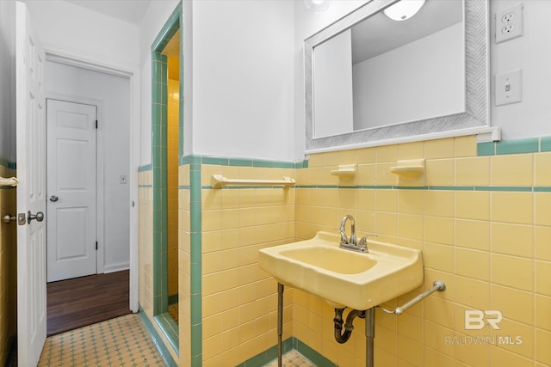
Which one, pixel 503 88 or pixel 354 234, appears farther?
pixel 354 234

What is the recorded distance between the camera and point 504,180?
0.91 meters

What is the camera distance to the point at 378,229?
1.28 m

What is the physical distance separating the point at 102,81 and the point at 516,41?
3785 millimetres

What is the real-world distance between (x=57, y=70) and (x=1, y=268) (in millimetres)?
2503

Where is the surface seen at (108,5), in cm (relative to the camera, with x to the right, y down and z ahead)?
(-129, -138, 206)

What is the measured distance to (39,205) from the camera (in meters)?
1.68

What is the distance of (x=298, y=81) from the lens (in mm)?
1733

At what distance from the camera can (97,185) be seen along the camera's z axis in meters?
3.20

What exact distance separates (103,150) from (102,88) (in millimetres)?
750

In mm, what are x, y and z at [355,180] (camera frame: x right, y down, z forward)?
(414, -18, 1369)

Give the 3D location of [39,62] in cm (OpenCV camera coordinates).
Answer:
(-151, -78, 170)

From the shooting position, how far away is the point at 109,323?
6.84ft

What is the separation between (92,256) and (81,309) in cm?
102

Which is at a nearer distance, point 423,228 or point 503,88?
point 503,88

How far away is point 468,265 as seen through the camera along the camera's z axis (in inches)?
39.3

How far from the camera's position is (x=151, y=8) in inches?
80.0

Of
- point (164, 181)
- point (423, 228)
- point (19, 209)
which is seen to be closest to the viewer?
point (423, 228)

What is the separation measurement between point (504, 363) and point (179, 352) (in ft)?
4.86

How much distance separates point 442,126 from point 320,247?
30.8 inches

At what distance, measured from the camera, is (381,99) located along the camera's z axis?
1.31 metres

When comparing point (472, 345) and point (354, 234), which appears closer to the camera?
point (472, 345)

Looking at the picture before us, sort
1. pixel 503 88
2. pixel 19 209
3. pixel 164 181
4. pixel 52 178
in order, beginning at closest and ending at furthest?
pixel 503 88 → pixel 19 209 → pixel 164 181 → pixel 52 178
